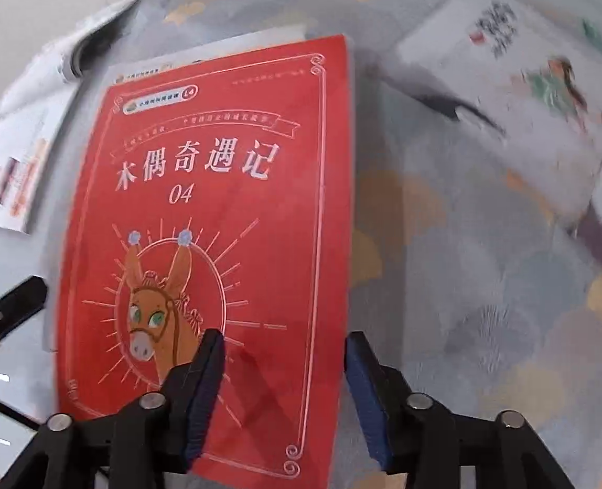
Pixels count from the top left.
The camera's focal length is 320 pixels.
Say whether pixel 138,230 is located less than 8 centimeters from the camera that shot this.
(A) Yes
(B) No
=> B
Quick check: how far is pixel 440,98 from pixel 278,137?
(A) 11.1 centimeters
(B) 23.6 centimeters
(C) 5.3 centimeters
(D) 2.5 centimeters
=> A
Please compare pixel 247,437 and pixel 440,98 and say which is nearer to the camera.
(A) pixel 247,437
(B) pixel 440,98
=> A
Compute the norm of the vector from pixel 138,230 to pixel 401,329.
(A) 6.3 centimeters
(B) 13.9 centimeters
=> B
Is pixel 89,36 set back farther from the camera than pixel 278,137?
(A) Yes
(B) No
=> A
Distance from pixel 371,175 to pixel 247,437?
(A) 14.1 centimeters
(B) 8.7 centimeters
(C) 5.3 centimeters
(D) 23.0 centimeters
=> A
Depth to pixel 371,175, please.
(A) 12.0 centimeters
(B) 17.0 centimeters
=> B
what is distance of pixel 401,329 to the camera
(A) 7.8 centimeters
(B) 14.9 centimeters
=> B
